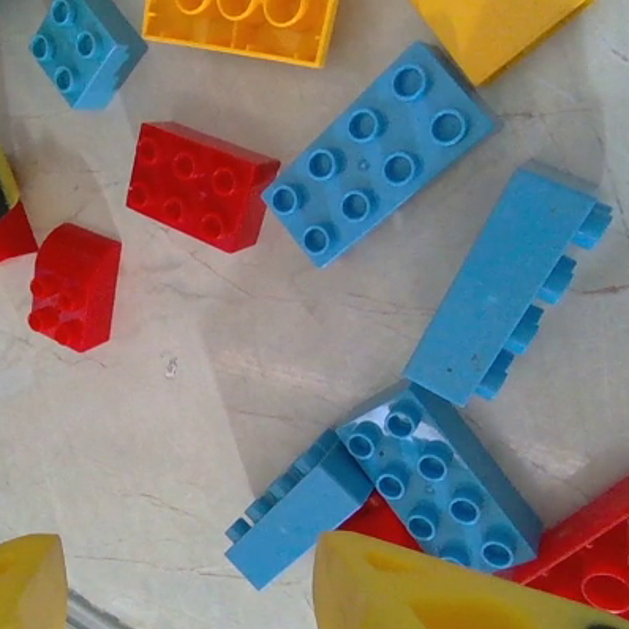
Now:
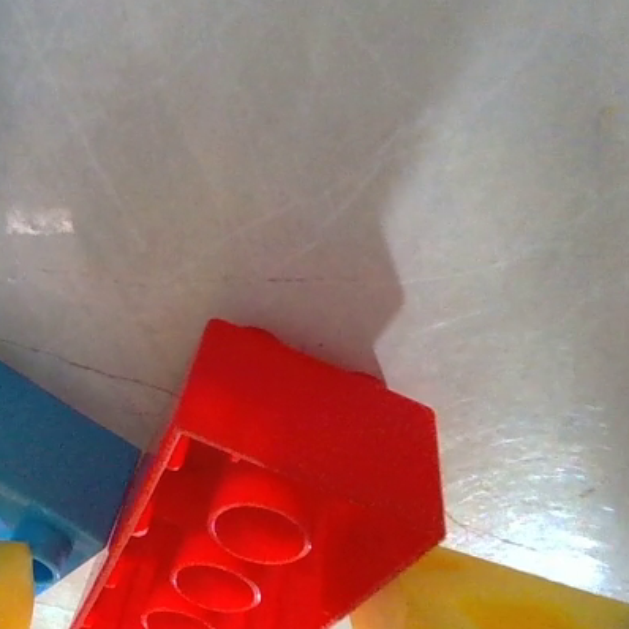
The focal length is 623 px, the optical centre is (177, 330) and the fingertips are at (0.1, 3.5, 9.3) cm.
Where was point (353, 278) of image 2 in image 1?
out of view
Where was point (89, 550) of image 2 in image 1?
[528, 552]
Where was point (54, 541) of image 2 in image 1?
[509, 539]
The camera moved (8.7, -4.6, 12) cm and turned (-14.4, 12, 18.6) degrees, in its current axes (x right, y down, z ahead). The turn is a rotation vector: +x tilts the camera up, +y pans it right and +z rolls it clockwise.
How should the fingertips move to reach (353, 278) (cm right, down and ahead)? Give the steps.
Same point in image 1: out of view, so can't triangulate
Depth ≈ 7.6 cm
Right of the camera = (x - centre x) * depth / focal length = (353 - 177) * 7.6 / 623 = 2.1 cm
Down from the camera = (y - centre y) * depth / focal length = (278 - 330) * 7.6 / 623 = -0.6 cm
Offset = (right, down, depth) - fingertips = (2.1, -0.6, 7.6) - (0.1, 3.5, 9.3) = (2.0, -4.1, -1.7) cm
Is that point where the fingertips would close? no
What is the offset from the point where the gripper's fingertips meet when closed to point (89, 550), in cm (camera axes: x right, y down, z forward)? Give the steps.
Same point in image 1: (528, 552)
Lens distortion: small
With the camera's turn undone = (528, 552) rotated by (14.4, -12, -18.6) degrees = (386, 290)
Shift in x = 386 - 89 = 297 px
Pixels from centre = 386 - 177 = 209 px
Depth = (focal length * move right - pixels from centre * move ahead) / shift = (623 * 8.7 - 209 * 12) / 297 = (5420.1 - 2508) / 297 = 2912.1 / 297 = 9.8 cm
Right of the camera = (x - centre x) * depth / focal length = (89 - 177) * 9.8 / 623 = -1.4 cm
Down from the camera = (y - centre y) * depth / focal length = (550 - 330) * 9.8 / 623 = 3.5 cm
Offset = (right, down, depth) - fingertips = (-1.4, 3.5, 9.8) - (0.1, 3.5, 9.3) = (-1.5, 0.0, 0.5) cm
Is that point where the fingertips would close? yes
